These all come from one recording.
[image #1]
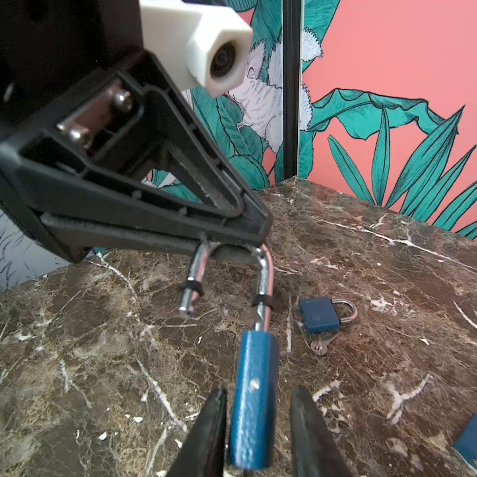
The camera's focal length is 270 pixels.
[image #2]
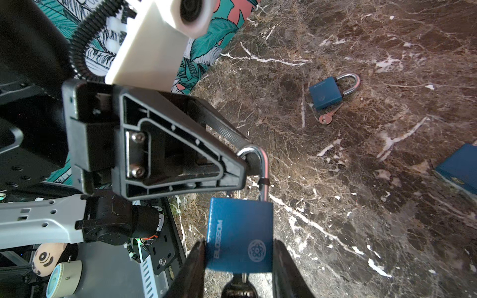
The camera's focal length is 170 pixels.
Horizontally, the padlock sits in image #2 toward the right.
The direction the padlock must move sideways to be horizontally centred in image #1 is left.
